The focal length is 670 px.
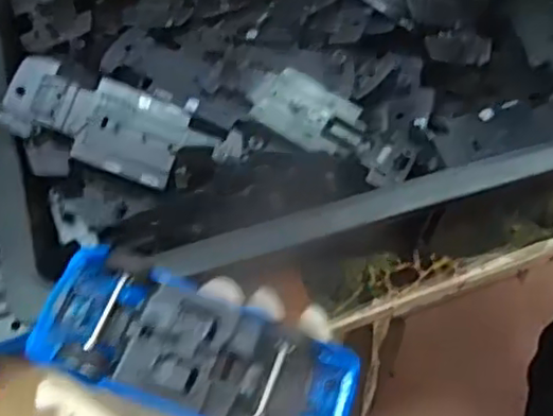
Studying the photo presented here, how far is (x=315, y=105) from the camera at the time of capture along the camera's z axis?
388 millimetres

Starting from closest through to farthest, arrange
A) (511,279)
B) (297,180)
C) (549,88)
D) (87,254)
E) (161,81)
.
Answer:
(87,254), (297,180), (161,81), (549,88), (511,279)

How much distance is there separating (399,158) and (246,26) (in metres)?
0.128

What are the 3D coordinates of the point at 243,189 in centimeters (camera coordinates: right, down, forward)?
(-1.7, -1.0, 34.7)

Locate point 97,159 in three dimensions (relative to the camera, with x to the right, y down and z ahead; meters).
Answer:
(-0.096, -0.026, 0.360)

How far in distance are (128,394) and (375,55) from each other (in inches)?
10.14

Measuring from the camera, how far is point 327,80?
40.1cm

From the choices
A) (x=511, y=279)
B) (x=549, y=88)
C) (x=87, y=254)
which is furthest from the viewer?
(x=511, y=279)

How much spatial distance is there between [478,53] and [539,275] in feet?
2.644

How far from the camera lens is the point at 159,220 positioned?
34.9 cm

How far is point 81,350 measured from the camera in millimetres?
269

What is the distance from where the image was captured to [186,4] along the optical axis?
0.415m

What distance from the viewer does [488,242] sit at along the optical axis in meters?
0.424

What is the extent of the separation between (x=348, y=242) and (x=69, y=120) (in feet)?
0.615

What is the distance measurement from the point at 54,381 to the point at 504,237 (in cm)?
28.9

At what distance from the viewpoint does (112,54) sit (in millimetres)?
388

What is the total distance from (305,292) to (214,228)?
9.5 centimetres

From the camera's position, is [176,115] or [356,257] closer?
[176,115]

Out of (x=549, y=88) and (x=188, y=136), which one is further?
(x=549, y=88)

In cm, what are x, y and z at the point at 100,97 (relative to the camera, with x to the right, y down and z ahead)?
(-9.6, -6.0, 36.8)

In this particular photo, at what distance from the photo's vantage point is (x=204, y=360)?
0.901ft

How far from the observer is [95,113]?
1.199ft

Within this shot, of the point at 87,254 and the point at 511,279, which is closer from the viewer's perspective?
the point at 87,254
